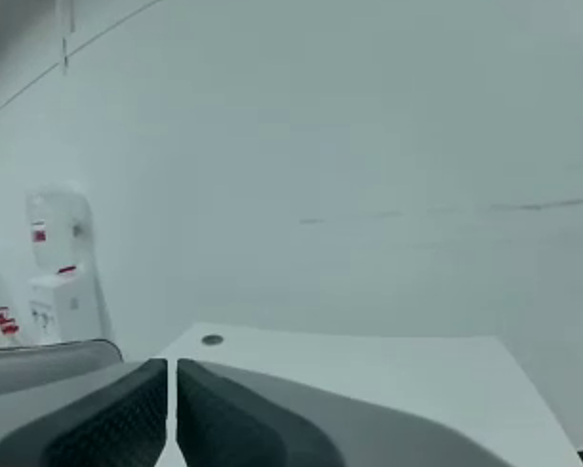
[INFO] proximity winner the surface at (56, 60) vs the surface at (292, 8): The surface at (292, 8)
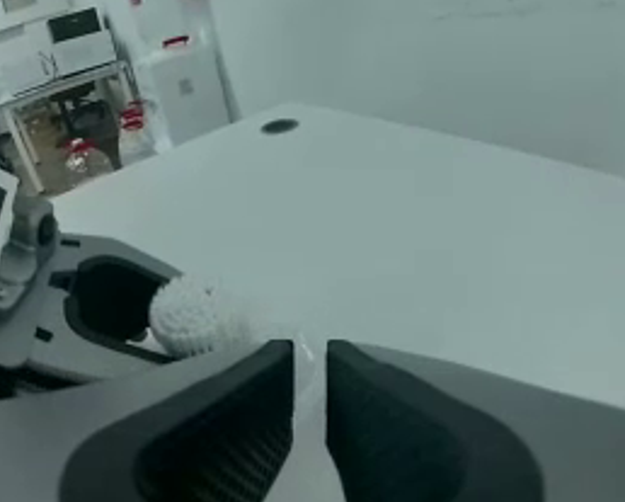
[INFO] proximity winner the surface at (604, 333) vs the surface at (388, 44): The surface at (604, 333)
